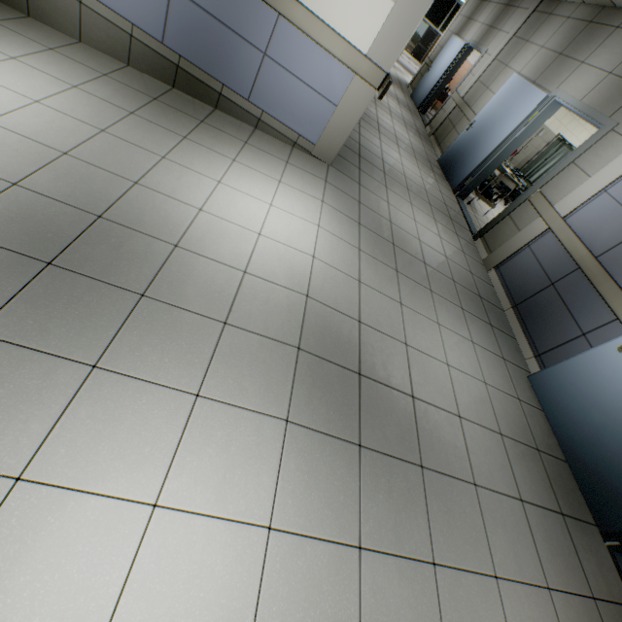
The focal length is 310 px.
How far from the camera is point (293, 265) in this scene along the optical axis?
257cm

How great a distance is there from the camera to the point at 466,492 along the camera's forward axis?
2119mm

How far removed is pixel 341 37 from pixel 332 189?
143 cm

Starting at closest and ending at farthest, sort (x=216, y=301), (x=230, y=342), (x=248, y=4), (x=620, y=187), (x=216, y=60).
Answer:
(x=230, y=342) → (x=216, y=301) → (x=248, y=4) → (x=216, y=60) → (x=620, y=187)

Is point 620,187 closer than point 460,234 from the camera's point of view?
Yes

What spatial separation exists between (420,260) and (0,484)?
390cm

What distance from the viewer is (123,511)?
1.24 metres

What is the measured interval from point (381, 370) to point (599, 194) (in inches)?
153

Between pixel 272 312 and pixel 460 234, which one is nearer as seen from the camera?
pixel 272 312

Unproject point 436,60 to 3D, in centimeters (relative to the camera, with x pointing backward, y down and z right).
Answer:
(-1063, -856, 430)

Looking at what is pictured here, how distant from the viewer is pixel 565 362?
3205 millimetres

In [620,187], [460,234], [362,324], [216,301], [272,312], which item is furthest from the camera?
[460,234]

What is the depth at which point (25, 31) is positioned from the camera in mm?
3105

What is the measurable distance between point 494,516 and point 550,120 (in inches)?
413

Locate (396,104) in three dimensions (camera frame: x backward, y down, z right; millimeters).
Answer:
(-9305, -6179, 2544)

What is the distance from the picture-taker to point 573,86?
16.3 feet

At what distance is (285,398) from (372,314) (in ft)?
4.06

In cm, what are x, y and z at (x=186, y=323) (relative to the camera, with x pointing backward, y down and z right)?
(-186, 7, -75)

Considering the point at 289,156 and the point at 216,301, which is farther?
the point at 289,156

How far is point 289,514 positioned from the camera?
4.84 feet

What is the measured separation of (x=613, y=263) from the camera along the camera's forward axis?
134 inches

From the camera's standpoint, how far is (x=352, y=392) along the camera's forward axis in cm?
210

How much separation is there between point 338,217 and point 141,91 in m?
2.47
